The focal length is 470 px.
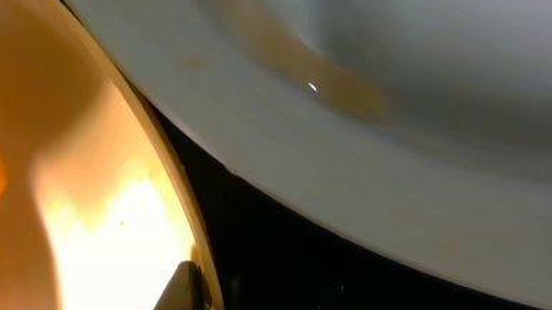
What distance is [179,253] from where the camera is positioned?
0.089 meters

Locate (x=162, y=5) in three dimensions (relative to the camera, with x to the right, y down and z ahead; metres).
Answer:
(-0.020, -0.026, 0.078)

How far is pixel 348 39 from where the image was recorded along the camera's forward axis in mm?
80

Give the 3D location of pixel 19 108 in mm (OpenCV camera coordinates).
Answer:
(-51, -9, 86)

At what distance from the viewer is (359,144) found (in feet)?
0.259

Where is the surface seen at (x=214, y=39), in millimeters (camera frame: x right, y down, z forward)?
(-11, -20, 80)

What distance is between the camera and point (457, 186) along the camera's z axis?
0.080m

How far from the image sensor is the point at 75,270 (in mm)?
94

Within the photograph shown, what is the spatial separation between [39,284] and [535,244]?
0.093 m

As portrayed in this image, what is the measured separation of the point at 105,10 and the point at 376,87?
4.8cm

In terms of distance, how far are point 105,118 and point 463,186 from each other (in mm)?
62

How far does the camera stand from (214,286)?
0.092 meters

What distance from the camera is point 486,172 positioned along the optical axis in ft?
0.266

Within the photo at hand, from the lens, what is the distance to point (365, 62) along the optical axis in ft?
0.263

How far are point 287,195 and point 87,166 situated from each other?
1.59 inches

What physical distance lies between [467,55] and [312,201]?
0.110 feet

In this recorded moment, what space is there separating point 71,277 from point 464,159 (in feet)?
0.258

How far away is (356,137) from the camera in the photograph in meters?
0.079
